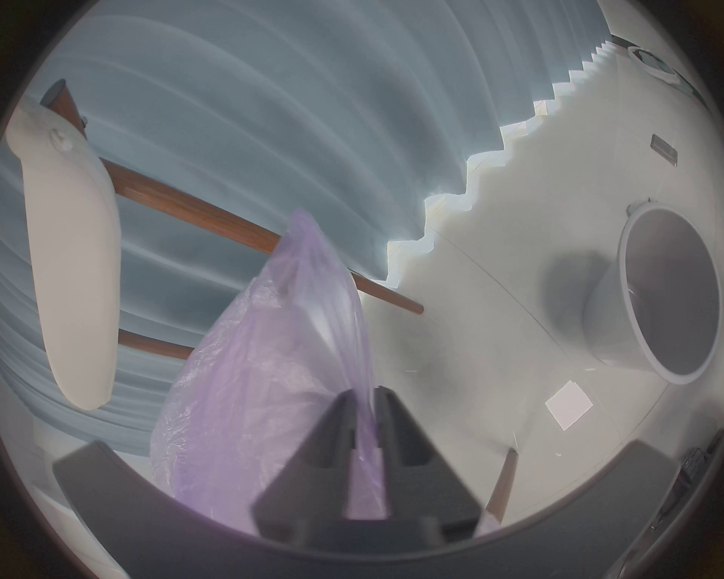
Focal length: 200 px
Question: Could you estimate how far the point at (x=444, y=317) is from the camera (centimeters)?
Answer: 49

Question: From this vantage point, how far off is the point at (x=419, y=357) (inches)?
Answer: 20

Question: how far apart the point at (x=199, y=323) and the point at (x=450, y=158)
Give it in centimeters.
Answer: 79

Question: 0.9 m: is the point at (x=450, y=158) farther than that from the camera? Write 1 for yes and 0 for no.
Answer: 0

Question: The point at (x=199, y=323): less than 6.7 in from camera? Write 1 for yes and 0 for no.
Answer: 0

